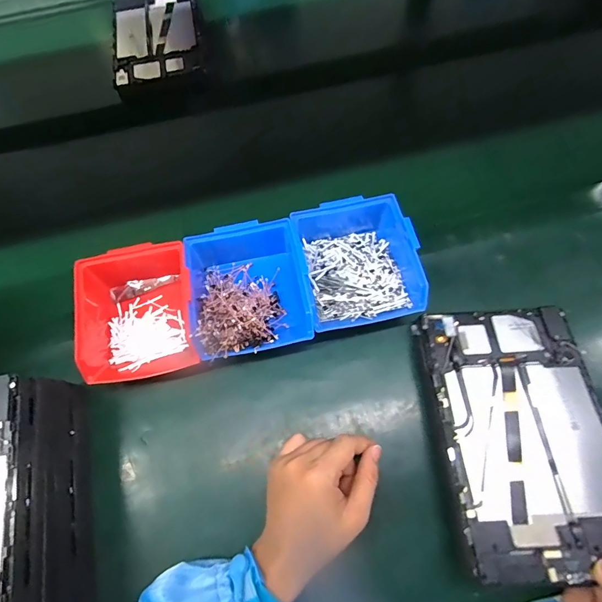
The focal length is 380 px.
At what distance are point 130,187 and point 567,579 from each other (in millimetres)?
715

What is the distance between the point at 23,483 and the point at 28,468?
12 mm

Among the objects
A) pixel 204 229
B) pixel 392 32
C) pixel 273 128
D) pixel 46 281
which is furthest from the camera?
pixel 392 32

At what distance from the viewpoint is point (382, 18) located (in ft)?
3.27

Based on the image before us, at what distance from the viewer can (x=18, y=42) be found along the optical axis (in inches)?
28.14

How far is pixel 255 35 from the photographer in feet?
4.25

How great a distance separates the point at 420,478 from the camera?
377mm

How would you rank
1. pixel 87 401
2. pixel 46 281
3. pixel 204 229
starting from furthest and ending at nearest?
pixel 204 229
pixel 46 281
pixel 87 401

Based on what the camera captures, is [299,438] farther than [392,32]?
No

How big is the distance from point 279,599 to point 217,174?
584 millimetres

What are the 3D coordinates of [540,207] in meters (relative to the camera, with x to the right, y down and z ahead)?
(0.299, -0.116, 0.484)

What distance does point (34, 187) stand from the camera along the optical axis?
21.94 inches

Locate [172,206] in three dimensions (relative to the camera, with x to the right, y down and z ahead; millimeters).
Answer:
(-223, -162, 643)

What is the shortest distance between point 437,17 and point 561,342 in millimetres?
889

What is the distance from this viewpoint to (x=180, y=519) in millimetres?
368

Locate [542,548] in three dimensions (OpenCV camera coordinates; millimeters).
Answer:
(199, 204, 312)

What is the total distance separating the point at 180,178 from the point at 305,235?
29.6 centimetres

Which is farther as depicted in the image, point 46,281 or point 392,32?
point 392,32

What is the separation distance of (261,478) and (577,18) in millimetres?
1059

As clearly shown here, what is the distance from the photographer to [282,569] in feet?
0.99

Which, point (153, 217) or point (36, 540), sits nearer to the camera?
point (36, 540)

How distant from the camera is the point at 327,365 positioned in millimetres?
423

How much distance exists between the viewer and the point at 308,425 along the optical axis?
15.49 inches
